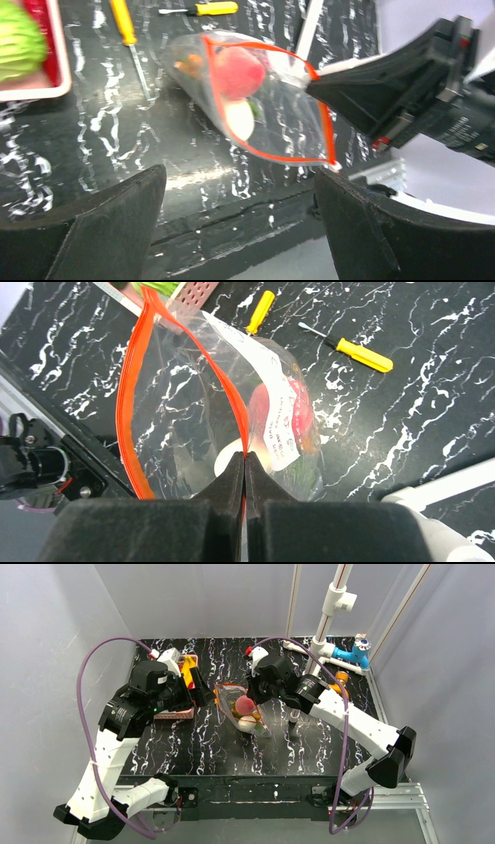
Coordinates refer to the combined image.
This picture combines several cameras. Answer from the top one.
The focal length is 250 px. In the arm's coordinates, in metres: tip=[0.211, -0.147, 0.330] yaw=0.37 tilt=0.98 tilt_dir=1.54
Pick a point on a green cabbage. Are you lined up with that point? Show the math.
Green cabbage: pixel (17, 41)
Where the gripper would land if it went straight down: (146, 151)
Gap right in the image ≈ -0.150 m
Gap up in the image ≈ 0.128 m
Image right, in the arm's axes = (cos(yaw), sin(yaw)) = (cos(0.37), sin(0.37)) = (0.932, 0.362)
Image up, in the arm's axes = (-sin(yaw), cos(yaw)) = (-0.362, 0.932)
Move = gap right × image right + gap up × image up = -0.150 × (0.932, 0.362) + 0.128 × (-0.362, 0.932) = (-0.186, 0.065) m
Goal = tip + move = (0.211, -0.147) + (-0.186, 0.065) = (0.025, -0.082) m
Length of the move = √((-0.186)² + 0.065²) = 0.197 m
Lined up (within 0.02 m)? 0.197 ≥ 0.02, so no
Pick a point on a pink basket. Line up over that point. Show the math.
Pink basket: pixel (55, 59)
Where the gripper would land if it went straight down: (146, 151)
Gap right in the image ≈ -0.119 m
Gap up in the image ≈ 0.121 m
Image right, in the arm's axes = (cos(yaw), sin(yaw)) = (cos(0.37), sin(0.37)) = (0.932, 0.362)
Image up, in the arm's axes = (-sin(yaw), cos(yaw)) = (-0.362, 0.932)
Move = gap right × image right + gap up × image up = -0.119 × (0.932, 0.362) + 0.121 × (-0.362, 0.932) = (-0.155, 0.070) m
Goal = tip + move = (0.211, -0.147) + (-0.155, 0.070) = (0.056, -0.077) m
Length of the move = √((-0.155)² + 0.070²) = 0.170 m
Already lined up (within 0.02 m)? 0.170 ≥ 0.02, so no
